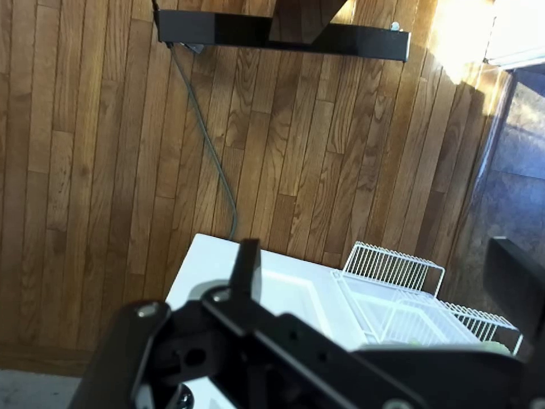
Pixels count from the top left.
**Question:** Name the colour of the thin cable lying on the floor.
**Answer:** Grey

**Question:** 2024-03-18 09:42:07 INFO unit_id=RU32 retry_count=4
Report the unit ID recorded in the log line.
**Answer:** The unit ID is RU32.

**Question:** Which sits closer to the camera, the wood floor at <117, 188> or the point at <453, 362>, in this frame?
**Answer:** the point at <453, 362>

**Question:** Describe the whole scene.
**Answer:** A dark gripper reaches in from the bottom of the view, above a white sink-like unit with a white wire rack beside it. Behind them is a floor of narrow brown wooden boards with a thin cable running across it. A black bar lies along the top, and bright light falls at the upper right.

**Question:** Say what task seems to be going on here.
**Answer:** Possibly handling items at a toy-like sink

